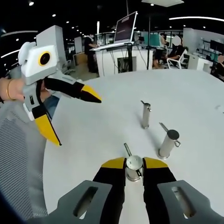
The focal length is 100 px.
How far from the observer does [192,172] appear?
0.11 m

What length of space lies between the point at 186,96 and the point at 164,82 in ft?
0.44

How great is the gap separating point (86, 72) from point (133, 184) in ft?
12.22

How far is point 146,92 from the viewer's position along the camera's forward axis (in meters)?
0.33

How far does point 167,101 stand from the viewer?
0.28 metres

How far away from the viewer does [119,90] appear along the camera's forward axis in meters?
0.37

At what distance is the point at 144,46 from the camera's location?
1547mm

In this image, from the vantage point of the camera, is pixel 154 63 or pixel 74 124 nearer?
pixel 74 124

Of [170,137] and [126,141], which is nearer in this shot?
[170,137]

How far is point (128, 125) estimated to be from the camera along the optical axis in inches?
9.02

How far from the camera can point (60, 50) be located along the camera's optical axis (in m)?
3.02

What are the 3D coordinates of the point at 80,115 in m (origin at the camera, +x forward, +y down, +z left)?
(0.284, 0.010, 0.096)

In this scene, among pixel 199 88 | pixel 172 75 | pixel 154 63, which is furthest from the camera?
pixel 154 63

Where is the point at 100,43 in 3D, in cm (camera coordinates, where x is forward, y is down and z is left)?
(377.3, -317.3, 67.9)

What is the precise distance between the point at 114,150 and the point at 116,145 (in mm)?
14

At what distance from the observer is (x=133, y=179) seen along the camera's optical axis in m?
0.13

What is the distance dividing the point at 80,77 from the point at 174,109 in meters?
3.17

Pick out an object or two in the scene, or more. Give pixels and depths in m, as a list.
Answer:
- cotter (126, 149): 0.180 m
